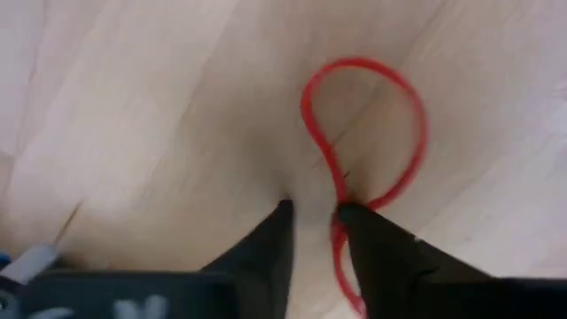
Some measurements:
Next: depth of point (34, 180) minus depth of point (415, 16).
[A] 3.1 cm [B] 2.0 cm

A

Looking at this photo, what's the depth of the figure-eight at (363, 145)?
[A] 8.4 cm [B] 4.5 cm [C] 2.4 cm

A

I'm checking: point (319, 287) further than 5 cm from the camera?
[A] No [B] Yes

B

Out of point (145, 189) and point (537, 116), which one is the farther away?
[A] point (145, 189) [B] point (537, 116)

A

Estimate the distance that separates the figure-eight at (363, 145) and point (537, 116).
[A] 4.6 cm [B] 2.2 cm

A

point (3, 220) or point (457, 43) nearer to camera
[A] point (3, 220) [B] point (457, 43)

B

